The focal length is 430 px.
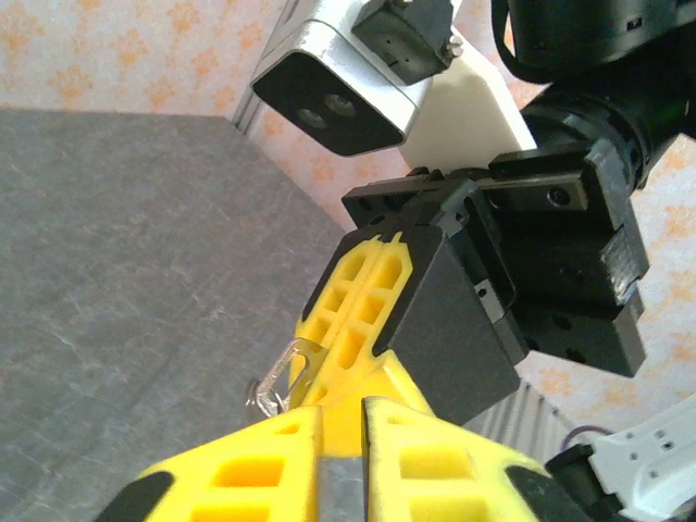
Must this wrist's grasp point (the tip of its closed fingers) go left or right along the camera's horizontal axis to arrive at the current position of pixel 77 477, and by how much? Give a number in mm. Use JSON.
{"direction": "left", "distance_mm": 186}

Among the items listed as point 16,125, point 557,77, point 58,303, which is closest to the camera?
point 557,77

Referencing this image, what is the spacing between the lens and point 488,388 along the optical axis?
4.98 inches

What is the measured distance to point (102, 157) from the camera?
21.82 inches

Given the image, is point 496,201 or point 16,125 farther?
point 16,125

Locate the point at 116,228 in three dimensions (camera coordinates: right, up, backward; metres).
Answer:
(-0.255, 0.037, -0.480)

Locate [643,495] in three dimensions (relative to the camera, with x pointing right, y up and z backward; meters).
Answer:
(0.252, -0.196, -0.356)

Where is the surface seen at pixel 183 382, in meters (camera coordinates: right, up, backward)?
(-0.147, -0.111, -0.392)

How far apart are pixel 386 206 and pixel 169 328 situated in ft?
1.11

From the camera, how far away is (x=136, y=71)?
2.068ft

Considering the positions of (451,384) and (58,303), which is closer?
(451,384)

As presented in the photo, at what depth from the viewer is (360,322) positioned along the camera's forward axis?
122 millimetres

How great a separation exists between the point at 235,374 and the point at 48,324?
0.555ft

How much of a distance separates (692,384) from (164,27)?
0.93 metres

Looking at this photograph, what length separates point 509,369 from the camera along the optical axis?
13.0 cm

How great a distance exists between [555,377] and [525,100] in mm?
454

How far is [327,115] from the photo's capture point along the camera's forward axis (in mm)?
130

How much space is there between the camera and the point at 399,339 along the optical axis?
0.357 ft

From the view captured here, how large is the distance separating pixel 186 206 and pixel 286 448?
21.89 inches

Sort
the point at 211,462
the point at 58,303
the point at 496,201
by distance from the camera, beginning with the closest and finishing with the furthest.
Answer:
1. the point at 211,462
2. the point at 496,201
3. the point at 58,303

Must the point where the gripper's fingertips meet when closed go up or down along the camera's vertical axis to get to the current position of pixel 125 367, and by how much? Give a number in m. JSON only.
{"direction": "down", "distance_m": 0.057}

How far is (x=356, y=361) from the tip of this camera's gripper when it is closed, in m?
0.02

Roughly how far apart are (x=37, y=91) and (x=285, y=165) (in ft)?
1.42

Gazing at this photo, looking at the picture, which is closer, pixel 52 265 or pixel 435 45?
pixel 435 45

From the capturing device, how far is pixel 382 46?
4.30 inches

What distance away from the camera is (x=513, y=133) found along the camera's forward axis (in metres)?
0.12

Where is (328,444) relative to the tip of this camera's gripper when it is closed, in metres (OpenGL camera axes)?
(-0.005, -0.016, -0.025)
